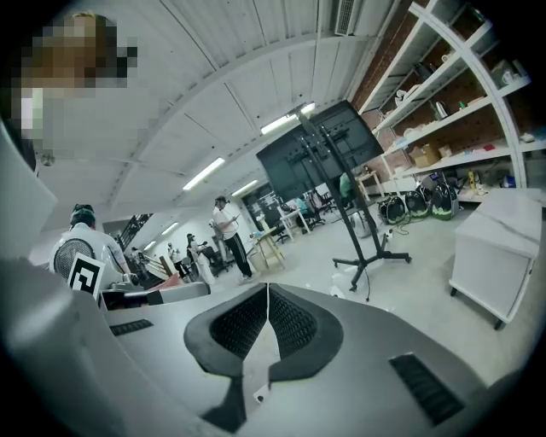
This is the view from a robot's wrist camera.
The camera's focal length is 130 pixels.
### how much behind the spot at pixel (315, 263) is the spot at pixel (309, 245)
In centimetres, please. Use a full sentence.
The difference in camera distance, the spot at pixel (309, 245) minus the spot at pixel (315, 263), is 87 centimeters.

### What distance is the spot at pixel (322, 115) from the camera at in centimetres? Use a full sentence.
Relative to the camera, the spot at pixel (322, 115) sits at a depth of 109 centimeters.

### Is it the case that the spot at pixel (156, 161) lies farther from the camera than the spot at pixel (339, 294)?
yes

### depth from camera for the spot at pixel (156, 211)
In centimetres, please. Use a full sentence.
From where the picture was taken, the spot at pixel (156, 211) is about 312 centimeters away.

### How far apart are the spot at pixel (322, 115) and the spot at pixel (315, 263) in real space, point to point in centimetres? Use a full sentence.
Taking depth into account, the spot at pixel (322, 115) and the spot at pixel (315, 263) are 193 centimeters apart.

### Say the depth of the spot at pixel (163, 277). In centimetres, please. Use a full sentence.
The distance between the lens and the spot at pixel (163, 277) is 427 centimeters.

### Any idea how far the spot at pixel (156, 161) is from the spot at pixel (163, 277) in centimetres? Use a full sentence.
The vector from the spot at pixel (156, 161) to the spot at pixel (163, 277) has a length of 488 centimeters.

